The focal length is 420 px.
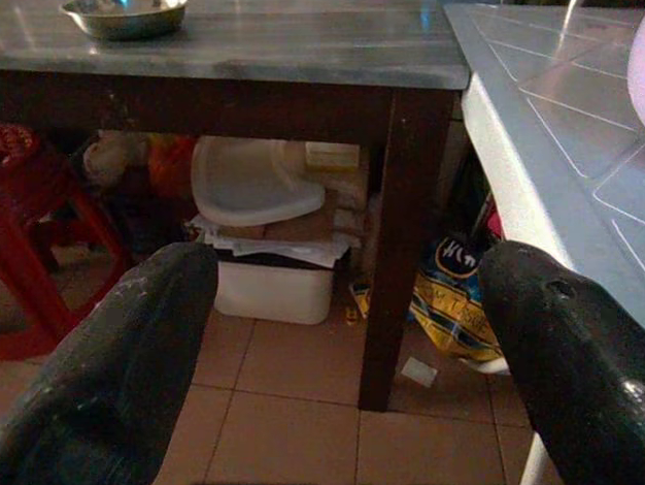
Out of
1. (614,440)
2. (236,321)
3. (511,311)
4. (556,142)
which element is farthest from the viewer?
(236,321)

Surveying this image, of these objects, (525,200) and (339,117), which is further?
(339,117)

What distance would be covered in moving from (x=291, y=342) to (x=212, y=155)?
1.628ft

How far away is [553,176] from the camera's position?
0.743 feet

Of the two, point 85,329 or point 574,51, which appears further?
point 574,51

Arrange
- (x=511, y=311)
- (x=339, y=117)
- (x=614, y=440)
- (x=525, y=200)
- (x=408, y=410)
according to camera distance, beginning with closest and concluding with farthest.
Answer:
(x=614, y=440), (x=511, y=311), (x=525, y=200), (x=339, y=117), (x=408, y=410)

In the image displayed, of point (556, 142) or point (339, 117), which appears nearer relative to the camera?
point (556, 142)

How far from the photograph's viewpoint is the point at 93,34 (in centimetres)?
43.7

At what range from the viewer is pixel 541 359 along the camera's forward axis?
7.4 cm

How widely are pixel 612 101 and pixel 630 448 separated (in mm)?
338

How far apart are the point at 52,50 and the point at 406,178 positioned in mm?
388

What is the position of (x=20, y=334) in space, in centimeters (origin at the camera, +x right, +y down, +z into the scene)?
(-62.4, 19.0, 85.6)

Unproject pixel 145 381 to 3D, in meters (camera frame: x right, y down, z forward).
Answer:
(-0.028, 0.022, 0.065)

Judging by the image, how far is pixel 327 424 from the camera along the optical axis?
2.739 feet

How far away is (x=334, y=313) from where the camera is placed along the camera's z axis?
105.1 centimetres

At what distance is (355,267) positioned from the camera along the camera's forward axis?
3.208ft

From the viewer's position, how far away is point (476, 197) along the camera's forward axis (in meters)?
0.87

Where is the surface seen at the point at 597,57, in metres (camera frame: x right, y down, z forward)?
(0.271, -0.183, 0.408)

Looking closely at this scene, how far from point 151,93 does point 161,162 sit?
0.66m

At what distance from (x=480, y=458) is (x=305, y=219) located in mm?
590

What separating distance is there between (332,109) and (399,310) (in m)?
0.34

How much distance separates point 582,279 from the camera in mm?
75

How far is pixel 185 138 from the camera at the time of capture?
1039mm
